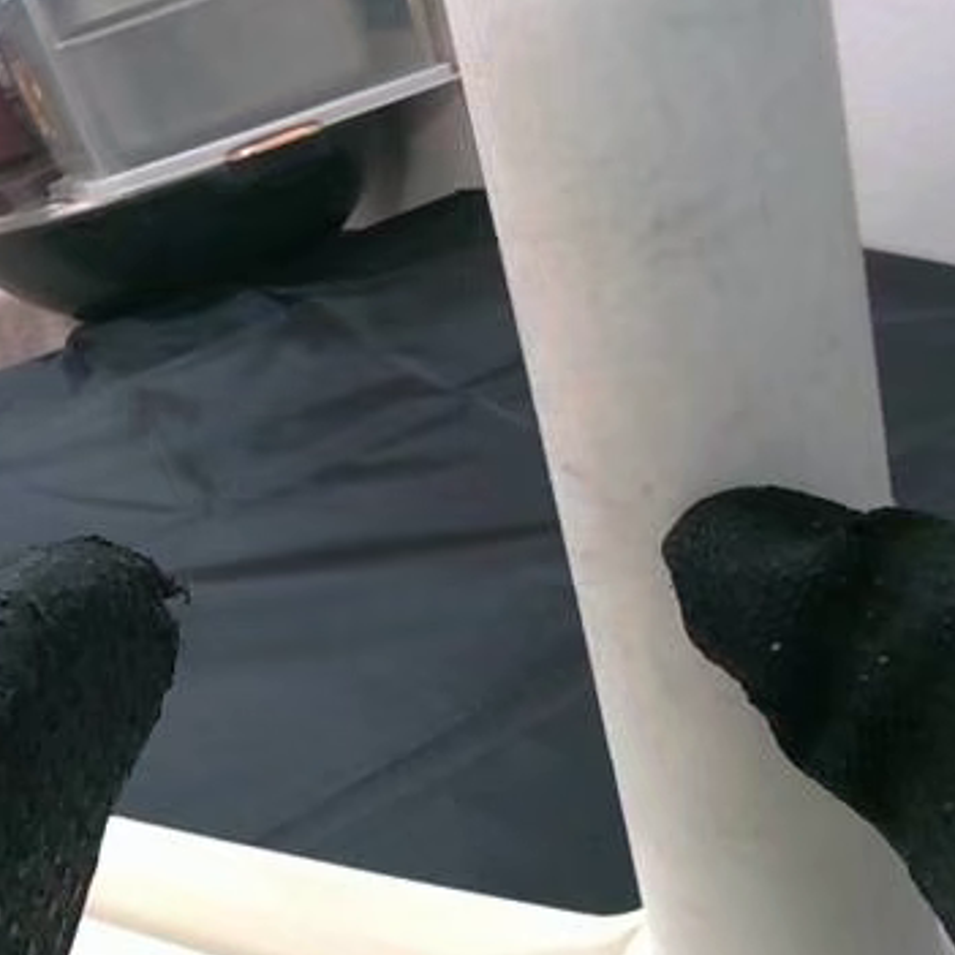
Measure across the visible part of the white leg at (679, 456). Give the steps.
Actual size: about 3.4 cm
Opposite edges: (554, 476), (880, 425)
Apparent size = sqrt((880 - 554)^2 + (476 - 425)^2) = 330 px
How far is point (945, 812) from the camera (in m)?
0.07
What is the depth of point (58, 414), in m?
0.62
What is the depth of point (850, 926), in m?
0.12
